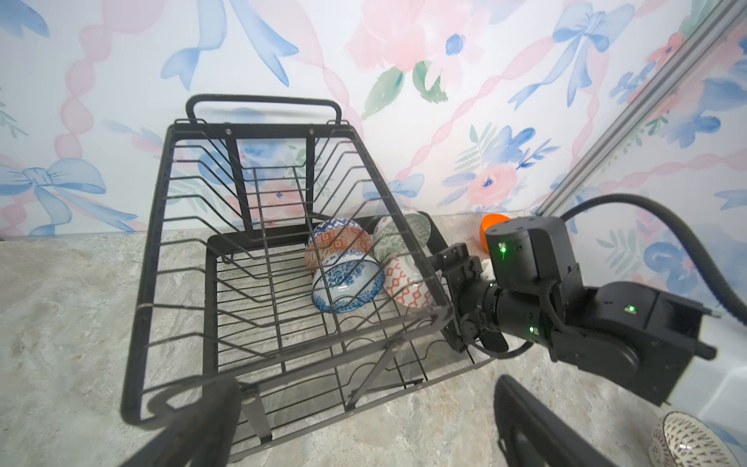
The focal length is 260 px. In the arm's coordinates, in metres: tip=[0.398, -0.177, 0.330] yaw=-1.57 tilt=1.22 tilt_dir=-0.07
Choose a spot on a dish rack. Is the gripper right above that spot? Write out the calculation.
Dish rack: at (237, 289)
Going straight down, the gripper lands: below the picture
Offset right in the picture ~ -0.144 m
Offset up in the picture ~ 0.196 m
Picture right, in the arm's axes = (cos(yaw), sin(yaw)) = (cos(-1.57), sin(-1.57)) = (0.001, -1.000)
Picture up, in the arm's axes = (-sin(yaw), cos(yaw)) = (1.000, 0.001)
Move = offset right * picture right + offset up * picture up = -0.144 * (0.001, -1.000) + 0.196 * (1.000, 0.001) = (0.196, 0.144) m
Target = tip + move = (0.398, -0.177) + (0.196, 0.144) = (0.594, -0.033) m
Length of the move = sqrt(0.196**2 + 0.144**2) = 0.243 m
Lined up (within 0.02 m)? 0.243 >= 0.02, so no
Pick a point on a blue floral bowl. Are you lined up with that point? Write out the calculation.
Blue floral bowl: at (364, 284)
Going straight down, the gripper lands: below the picture
Offset right in the picture ~ 0.049 m
Offset up in the picture ~ 0.211 m
Picture right, in the arm's axes = (cos(yaw), sin(yaw)) = (cos(-1.57), sin(-1.57)) = (0.001, -1.000)
Picture up, in the arm's axes = (-sin(yaw), cos(yaw)) = (1.000, 0.001)
Move = offset right * picture right + offset up * picture up = 0.049 * (0.001, -1.000) + 0.211 * (1.000, 0.001) = (0.211, -0.049) m
Target = tip + move = (0.398, -0.177) + (0.211, -0.049) = (0.609, -0.226) m
Length of the move = sqrt(0.211**2 + (-0.049)**2) = 0.217 m
Lined up (within 0.02 m)? 0.217 >= 0.02, so no
